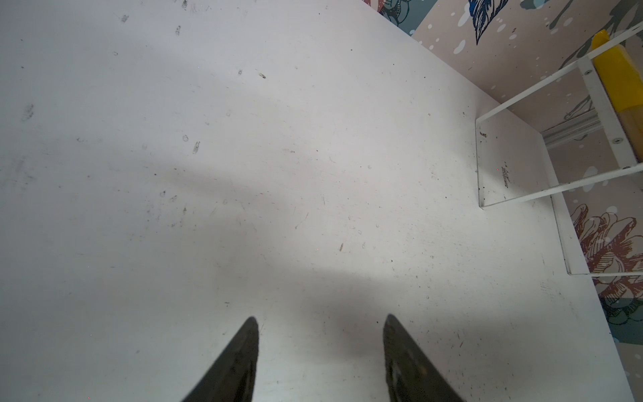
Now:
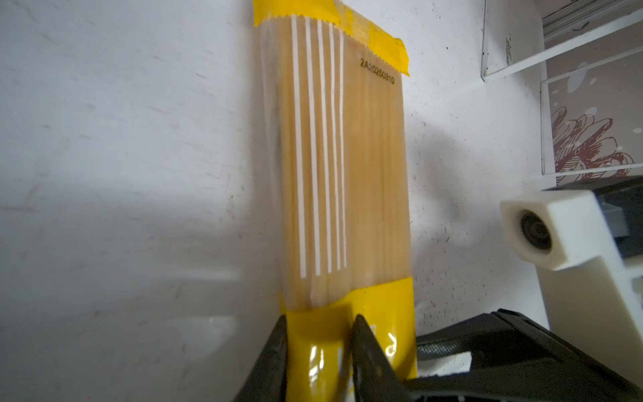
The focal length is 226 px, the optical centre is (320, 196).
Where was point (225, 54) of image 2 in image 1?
[321, 250]
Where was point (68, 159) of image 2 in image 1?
[272, 311]
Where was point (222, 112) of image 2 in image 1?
[321, 279]
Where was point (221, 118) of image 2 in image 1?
[320, 282]
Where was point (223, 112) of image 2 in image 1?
[321, 279]
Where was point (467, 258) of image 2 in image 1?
[483, 361]
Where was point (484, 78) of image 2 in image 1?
[483, 208]
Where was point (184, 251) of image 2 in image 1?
[306, 351]
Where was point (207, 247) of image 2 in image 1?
[315, 349]
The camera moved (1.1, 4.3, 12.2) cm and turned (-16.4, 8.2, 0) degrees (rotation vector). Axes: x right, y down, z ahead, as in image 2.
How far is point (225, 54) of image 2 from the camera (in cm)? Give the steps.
Same point in image 1: (321, 250)
Lens distortion: small, but non-square pixels can throw off triangulation
Depth by eye ≈ 9.7 cm
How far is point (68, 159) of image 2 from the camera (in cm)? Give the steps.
Same point in image 1: (272, 311)
Lens distortion: small, but non-square pixels can throw off triangulation
Depth by eye ≈ 6.8 cm
